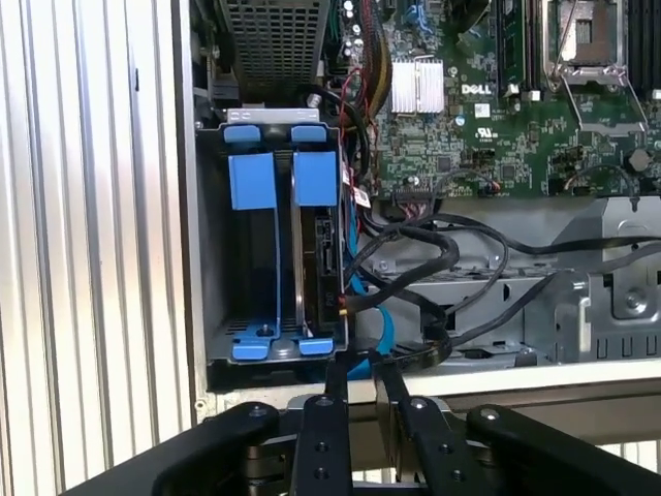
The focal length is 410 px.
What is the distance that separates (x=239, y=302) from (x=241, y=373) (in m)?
0.14

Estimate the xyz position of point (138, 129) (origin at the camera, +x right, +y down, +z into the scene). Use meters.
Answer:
(-0.158, -0.103, 0.336)

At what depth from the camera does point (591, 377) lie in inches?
8.12

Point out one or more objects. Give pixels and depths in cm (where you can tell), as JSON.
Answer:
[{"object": "motherboard", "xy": [485, 115], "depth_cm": 34.8}, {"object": "bay among black cables", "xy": [444, 253]}, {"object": "blue disk wire", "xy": [387, 332]}]

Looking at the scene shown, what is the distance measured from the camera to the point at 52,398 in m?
0.33

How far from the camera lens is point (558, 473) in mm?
83

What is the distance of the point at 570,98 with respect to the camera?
335 mm

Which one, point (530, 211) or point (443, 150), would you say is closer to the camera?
point (443, 150)

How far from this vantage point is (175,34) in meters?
0.18

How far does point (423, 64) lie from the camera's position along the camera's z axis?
33.5cm

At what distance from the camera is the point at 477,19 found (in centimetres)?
29.7

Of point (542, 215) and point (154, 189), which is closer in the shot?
point (154, 189)

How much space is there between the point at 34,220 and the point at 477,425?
36.4cm

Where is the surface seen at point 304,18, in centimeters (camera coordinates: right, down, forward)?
(-1.3, -12.1, 20.8)

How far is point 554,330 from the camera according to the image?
241mm

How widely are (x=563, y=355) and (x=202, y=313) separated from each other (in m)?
0.20

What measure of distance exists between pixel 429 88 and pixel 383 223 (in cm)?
11.8

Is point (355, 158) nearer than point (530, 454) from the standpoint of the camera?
No
